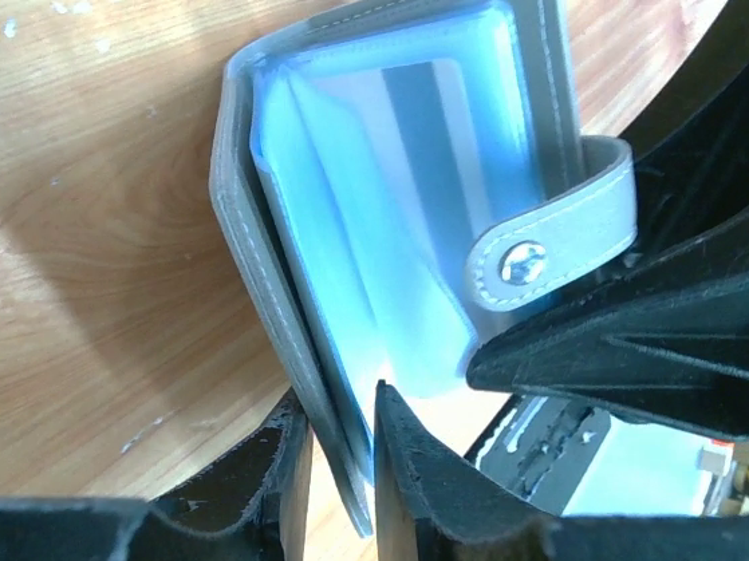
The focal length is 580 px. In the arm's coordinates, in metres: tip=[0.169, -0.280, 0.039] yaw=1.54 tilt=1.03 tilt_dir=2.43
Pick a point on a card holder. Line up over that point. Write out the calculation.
Card holder: pixel (403, 159)
Going straight down, the gripper lands at: (263, 372)
Offset right in the picture ≈ -0.003 m
Offset up in the picture ≈ 0.057 m
Picture right, in the arm's axes = (cos(yaw), sin(yaw)) = (cos(1.54), sin(1.54)) = (0.031, 1.000)
Picture up, in the arm's axes = (-sin(yaw), cos(yaw)) = (-1.000, 0.031)
Move = offset right · picture right + offset up · picture up = -0.003 · (0.031, 1.000) + 0.057 · (-1.000, 0.031) = (-0.057, -0.001) m
Goal = tip + move = (0.169, -0.280) + (-0.057, -0.001) = (0.112, -0.281) m
Distance to move = √((-0.057)² + (-0.001)²) = 0.057 m
Lined up before moving (within 0.02 m)? 0.057 ≥ 0.02, so no
